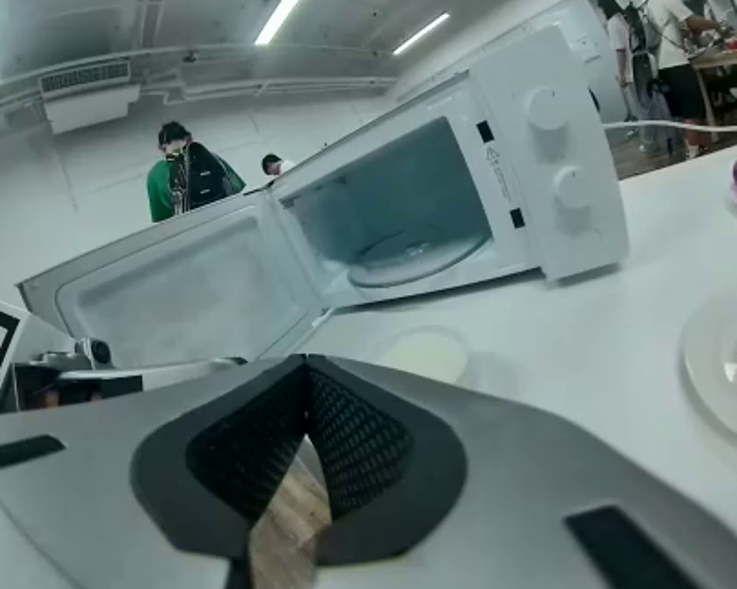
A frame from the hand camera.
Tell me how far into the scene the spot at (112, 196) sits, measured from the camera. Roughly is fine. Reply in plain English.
Its depth is about 7ft.
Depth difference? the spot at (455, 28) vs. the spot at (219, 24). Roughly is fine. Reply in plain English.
Approximately 5ft.
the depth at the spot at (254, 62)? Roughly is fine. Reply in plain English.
It's roughly 9ft from the lens.
